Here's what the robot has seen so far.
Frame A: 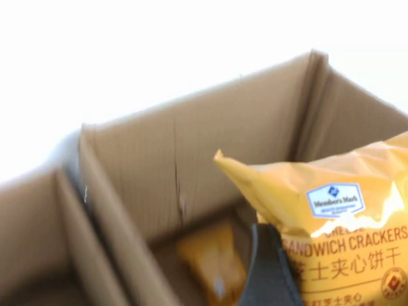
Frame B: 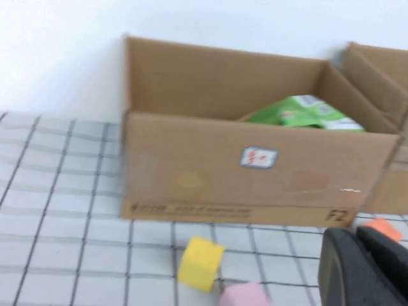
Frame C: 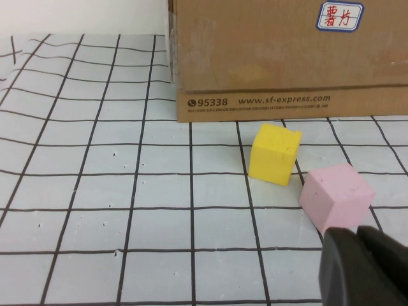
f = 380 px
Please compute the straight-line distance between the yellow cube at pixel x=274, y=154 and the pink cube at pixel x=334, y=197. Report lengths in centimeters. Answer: 5.9
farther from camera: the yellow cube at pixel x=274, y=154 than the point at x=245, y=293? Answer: yep
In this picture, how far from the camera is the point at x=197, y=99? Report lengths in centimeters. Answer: 36.8
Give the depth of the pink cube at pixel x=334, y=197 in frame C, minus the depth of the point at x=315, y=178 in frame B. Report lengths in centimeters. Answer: -16.4
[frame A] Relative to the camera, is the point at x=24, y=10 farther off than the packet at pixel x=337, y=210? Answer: yep
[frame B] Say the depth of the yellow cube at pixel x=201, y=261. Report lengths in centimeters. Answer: 37.0
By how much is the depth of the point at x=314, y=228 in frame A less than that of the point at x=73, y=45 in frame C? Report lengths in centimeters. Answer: 41.5
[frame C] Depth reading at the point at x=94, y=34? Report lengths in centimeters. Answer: 53.1
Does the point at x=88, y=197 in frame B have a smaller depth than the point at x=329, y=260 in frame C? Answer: nope
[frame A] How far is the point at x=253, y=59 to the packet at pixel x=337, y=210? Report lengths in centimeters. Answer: 30.1
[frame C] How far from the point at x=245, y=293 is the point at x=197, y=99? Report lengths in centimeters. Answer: 18.8
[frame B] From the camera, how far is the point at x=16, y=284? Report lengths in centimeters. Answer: 35.5
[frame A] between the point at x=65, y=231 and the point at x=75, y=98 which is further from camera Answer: point at x=65, y=231
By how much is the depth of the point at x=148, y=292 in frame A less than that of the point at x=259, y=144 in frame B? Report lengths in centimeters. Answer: 16.4
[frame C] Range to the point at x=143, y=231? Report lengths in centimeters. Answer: 28.8
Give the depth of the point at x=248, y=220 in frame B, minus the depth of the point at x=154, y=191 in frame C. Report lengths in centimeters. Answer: 14.8
